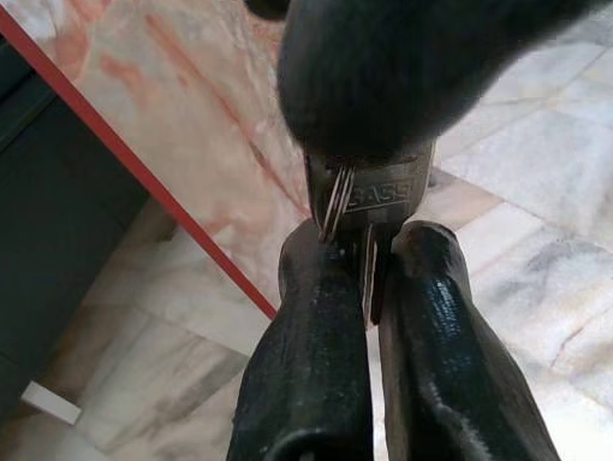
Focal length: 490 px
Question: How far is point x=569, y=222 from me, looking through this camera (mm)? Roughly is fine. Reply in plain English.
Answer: Maybe 1009 millimeters.

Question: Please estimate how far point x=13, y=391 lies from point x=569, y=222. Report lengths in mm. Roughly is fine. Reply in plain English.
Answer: About 1148 millimeters apart.

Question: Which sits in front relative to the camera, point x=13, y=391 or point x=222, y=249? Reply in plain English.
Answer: Should be point x=222, y=249.

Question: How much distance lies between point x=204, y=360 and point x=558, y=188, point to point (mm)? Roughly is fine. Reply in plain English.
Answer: Roughly 895 millimeters in a straight line.

